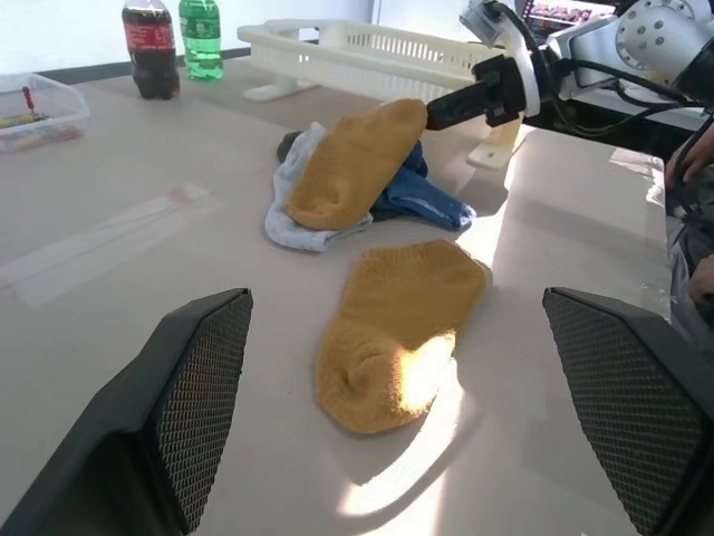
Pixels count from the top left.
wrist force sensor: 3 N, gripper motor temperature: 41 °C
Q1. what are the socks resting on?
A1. a light grey tabletop

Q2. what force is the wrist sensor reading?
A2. 3 N

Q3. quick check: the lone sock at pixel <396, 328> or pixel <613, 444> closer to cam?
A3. pixel <613, 444>

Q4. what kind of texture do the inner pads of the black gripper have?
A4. they have a fine grid-like mesh texture.

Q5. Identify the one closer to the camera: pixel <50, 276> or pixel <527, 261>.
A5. pixel <50, 276>

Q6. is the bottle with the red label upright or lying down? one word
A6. upright

